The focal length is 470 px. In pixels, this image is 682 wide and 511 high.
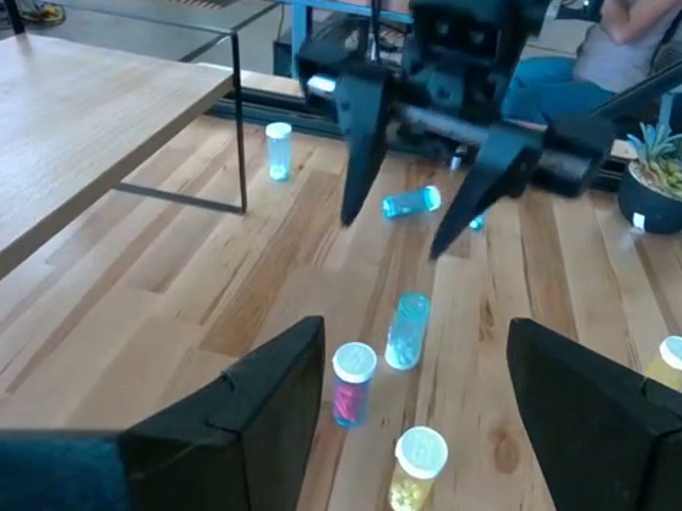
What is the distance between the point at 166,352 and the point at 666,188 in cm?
51.3

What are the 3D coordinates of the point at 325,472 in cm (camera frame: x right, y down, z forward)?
(-0.9, 13.5, 29.1)

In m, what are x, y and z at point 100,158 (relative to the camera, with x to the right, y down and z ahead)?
(-0.139, -0.057, 0.285)

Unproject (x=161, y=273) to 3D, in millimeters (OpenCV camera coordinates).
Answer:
(-155, 16, 421)

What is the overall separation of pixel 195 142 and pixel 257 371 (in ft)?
1.91

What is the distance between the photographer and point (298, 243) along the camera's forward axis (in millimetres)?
466

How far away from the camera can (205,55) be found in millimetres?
3333

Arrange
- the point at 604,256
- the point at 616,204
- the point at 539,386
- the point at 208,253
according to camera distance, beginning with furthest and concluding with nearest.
the point at 616,204, the point at 604,256, the point at 208,253, the point at 539,386

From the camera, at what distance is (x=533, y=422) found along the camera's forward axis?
3.51 inches

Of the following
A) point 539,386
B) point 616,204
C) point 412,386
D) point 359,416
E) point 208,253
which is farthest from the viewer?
point 616,204

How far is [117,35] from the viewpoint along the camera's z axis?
3.43 meters

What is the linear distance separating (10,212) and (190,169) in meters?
0.33

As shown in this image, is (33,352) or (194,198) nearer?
(33,352)

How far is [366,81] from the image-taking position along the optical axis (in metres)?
0.25

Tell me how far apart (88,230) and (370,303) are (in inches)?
10.87

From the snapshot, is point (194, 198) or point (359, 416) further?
point (194, 198)

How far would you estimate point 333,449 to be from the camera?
303 millimetres

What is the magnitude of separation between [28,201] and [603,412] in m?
0.27

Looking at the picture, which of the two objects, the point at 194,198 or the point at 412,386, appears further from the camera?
the point at 194,198

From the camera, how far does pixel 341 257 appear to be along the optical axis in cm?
45.4

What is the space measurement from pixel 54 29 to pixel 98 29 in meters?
0.27

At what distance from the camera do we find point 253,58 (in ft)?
10.49

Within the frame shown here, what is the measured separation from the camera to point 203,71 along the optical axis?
40.0 centimetres
